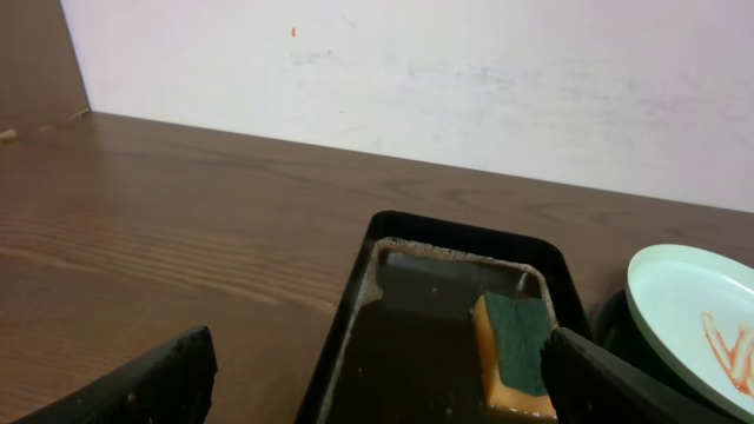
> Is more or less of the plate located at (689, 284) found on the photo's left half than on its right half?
Less
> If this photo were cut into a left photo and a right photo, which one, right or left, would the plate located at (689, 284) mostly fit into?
Right
